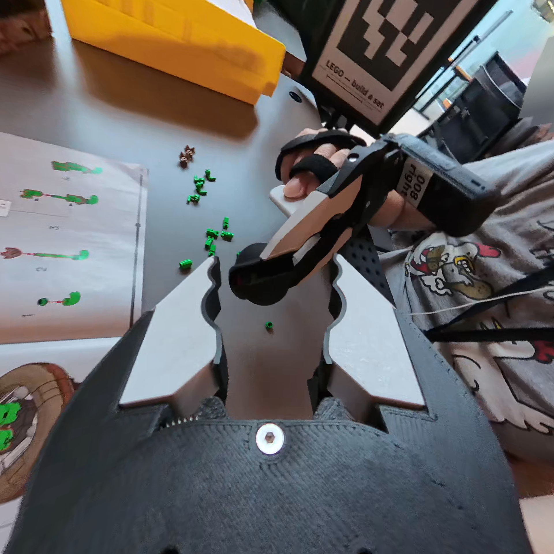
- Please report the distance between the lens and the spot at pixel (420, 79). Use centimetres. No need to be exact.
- roughly 48 centimeters
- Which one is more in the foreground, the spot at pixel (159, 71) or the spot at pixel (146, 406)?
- the spot at pixel (146, 406)
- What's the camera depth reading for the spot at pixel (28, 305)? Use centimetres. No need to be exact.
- roughly 17 centimeters
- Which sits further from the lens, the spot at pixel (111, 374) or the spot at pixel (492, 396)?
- the spot at pixel (492, 396)
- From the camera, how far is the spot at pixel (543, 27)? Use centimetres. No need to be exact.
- roughly 361 centimeters
